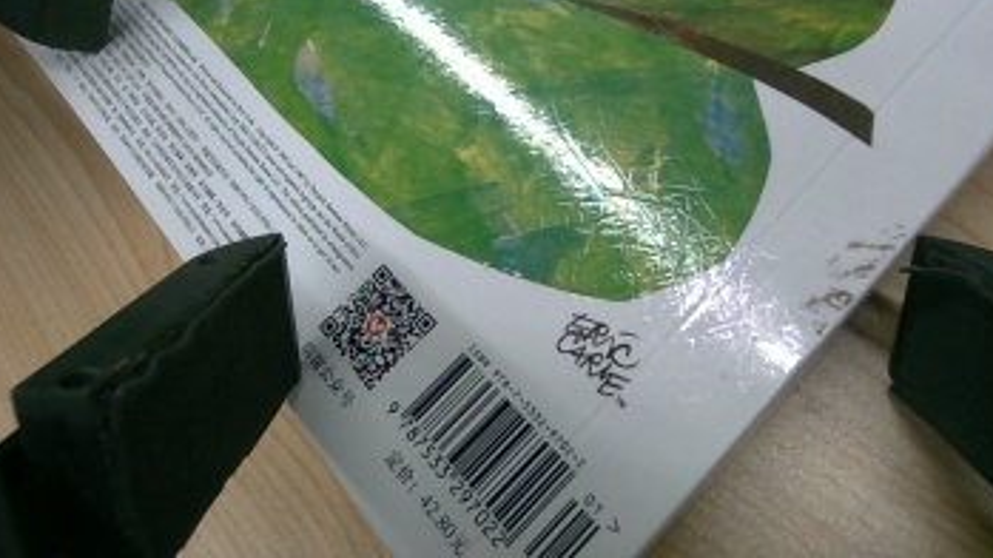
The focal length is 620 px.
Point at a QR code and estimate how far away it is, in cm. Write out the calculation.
Position in the image: (374, 328)
Opposite edges: (347, 354), (410, 296)
Span in pixels = sqrt((410 - 347)^2 + (354 - 296)^2) = 86 px
True span: about 1.2 cm
Distance from the camera = focal length * true span / span in pixels = 620 * 1.2 / 86 = 8.7 cm
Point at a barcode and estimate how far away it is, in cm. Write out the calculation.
Position in the image: (516, 474)
Opposite edges: (430, 387), (542, 509)
Span in pixels = sqrt((542 - 430)^2 + (509 - 387)^2) = 166 px
True span: about 2.1 cm
Distance from the camera = focal length * true span / span in pixels = 620 * 2.1 / 166 = 7.8 cm
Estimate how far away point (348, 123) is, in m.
0.103
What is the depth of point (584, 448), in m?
0.075
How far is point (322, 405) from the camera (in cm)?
8.5
